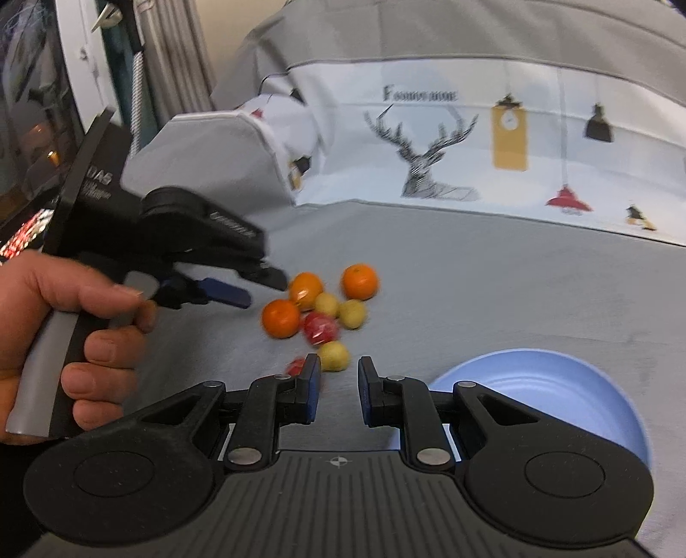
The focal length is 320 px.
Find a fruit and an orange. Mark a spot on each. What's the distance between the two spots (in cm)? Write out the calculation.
Fruit: at (305, 287), depth ≈ 31.4 cm
Orange: at (279, 316), depth ≈ 29.1 cm
Gap across the image ≈ 3.5 cm
Depth gap = 31.4 − 29.1 = 2.3 cm
Distance = √(gap across the image² + depth gap²) = √(3.5² + 2.3²) = 4.2 cm
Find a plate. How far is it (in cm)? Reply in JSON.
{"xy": [558, 384], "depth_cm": 20.2}
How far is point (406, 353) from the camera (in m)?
0.271
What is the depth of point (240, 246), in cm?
19.4
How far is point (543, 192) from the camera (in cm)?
42.2
